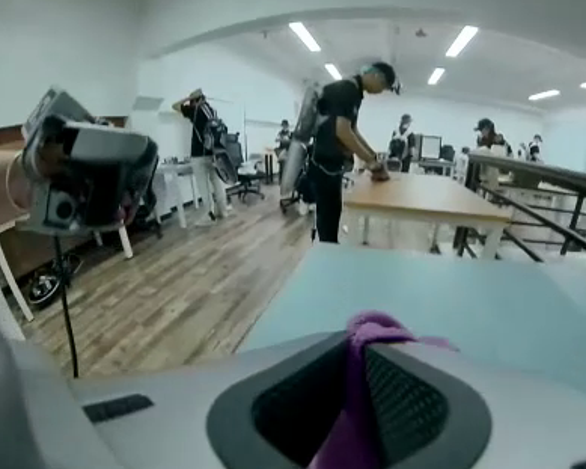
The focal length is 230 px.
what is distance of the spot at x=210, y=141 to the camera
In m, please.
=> approximately 2.579 m
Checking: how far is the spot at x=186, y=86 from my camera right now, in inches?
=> approximately 119.0 in
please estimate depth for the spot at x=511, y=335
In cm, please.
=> approximately 24.1 cm
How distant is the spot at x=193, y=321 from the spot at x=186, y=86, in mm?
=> approximately 3288 mm
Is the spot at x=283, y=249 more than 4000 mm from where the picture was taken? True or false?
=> false
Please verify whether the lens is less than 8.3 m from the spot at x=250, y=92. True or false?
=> true
